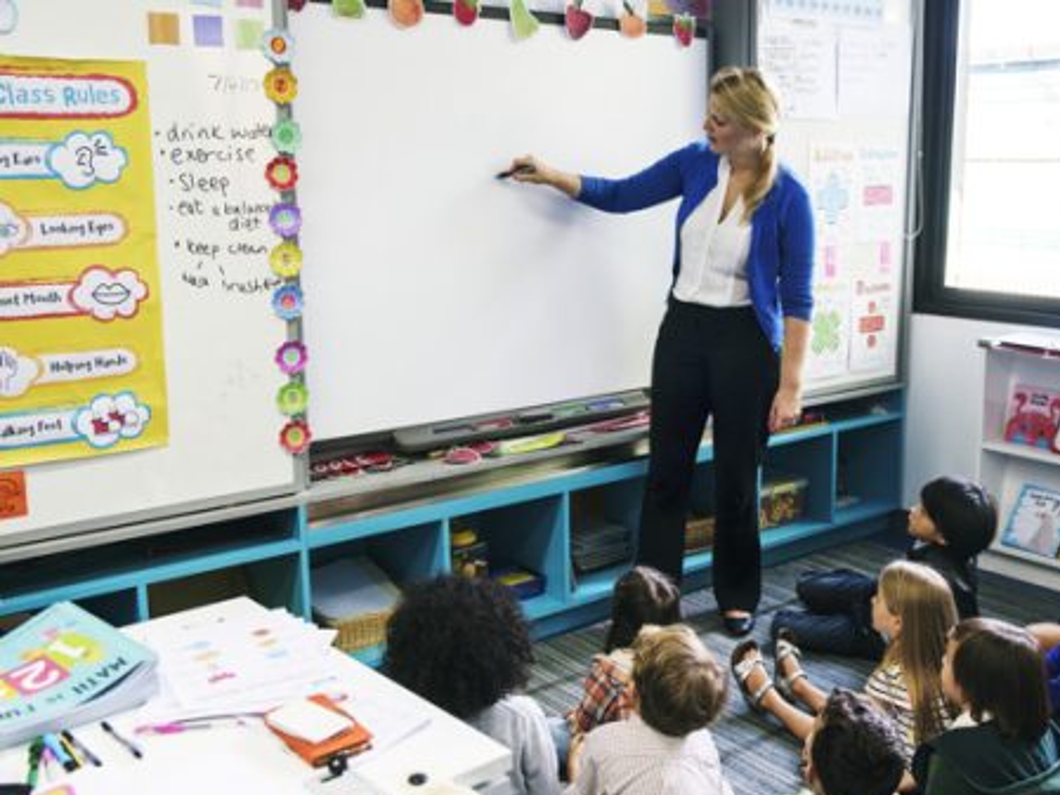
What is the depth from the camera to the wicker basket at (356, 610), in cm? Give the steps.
Edges: (356, 556), (356, 652)
Physical size across the view ≈ 23.6 cm
Apparent size = 652 − 556 = 96 px
Focal length ≈ 1220 px
Distance = focal length × physical size / apparent size = 1220 × 23.6 / 96 = 299.9 cm
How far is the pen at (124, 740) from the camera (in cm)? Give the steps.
Edges: (101, 721), (142, 757)
Physical size across the view ≈ 6.8 cm
Apparent size = √((142 − 101)² + (757 − 721)²) = 55 px
Distance = focal length × physical size / apparent size = 1220 × 6.8 / 55 = 150.8 cm
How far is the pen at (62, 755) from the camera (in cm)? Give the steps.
Edges: (46, 735), (75, 771)
Physical size across the view ≈ 5.6 cm
Apparent size = √((75 − 46)² + (771 − 735)²) = 46 px
Distance = focal length × physical size / apparent size = 1220 × 5.6 / 46 = 148.5 cm
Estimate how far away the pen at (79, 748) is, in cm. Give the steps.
Edges: (61, 732), (99, 767)
Physical size across the view ≈ 6.3 cm
Apparent size = √((99 − 61)² + (767 − 732)²) = 52 px
Distance = focal length × physical size / apparent size = 1220 × 6.3 / 52 = 147.8 cm
